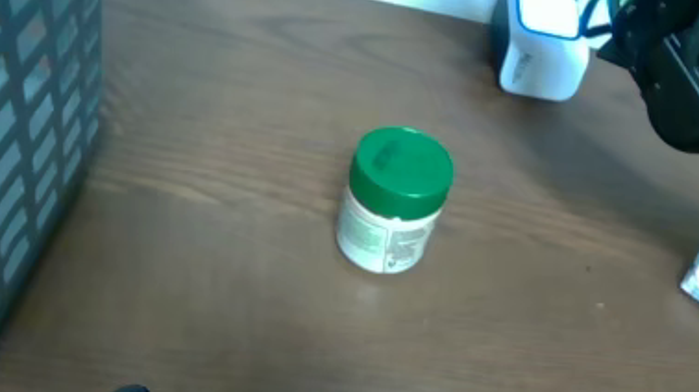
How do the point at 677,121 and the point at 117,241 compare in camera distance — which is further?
the point at 117,241

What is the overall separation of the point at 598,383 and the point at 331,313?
0.621 ft

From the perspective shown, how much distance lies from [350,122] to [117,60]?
0.661 feet

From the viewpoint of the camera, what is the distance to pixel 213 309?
15.16 inches

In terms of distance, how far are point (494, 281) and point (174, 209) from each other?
0.770ft

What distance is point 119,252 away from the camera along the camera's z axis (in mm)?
403

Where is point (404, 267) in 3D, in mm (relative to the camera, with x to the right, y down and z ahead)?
(39, 50, 420)

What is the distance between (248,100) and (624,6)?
315mm

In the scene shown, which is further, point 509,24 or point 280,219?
point 509,24

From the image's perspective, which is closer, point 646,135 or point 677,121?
point 677,121

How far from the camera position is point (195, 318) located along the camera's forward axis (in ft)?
1.244

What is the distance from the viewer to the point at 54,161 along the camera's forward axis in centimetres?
34.6

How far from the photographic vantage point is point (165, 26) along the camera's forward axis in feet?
1.907

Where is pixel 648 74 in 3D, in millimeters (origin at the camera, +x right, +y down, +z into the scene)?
(169, -69, 322)

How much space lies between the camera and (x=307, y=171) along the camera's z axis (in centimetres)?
48.5

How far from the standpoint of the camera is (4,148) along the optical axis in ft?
0.914

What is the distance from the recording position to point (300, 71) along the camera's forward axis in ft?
1.878

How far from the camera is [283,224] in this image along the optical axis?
1.450ft

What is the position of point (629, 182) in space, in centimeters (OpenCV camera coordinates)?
(27.3, -1.4, 55.5)

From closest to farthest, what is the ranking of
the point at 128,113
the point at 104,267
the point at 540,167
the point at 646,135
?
the point at 104,267, the point at 128,113, the point at 540,167, the point at 646,135

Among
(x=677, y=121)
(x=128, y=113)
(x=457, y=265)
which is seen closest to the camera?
(x=677, y=121)

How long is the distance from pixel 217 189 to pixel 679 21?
324mm

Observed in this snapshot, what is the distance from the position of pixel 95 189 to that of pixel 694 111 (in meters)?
0.384
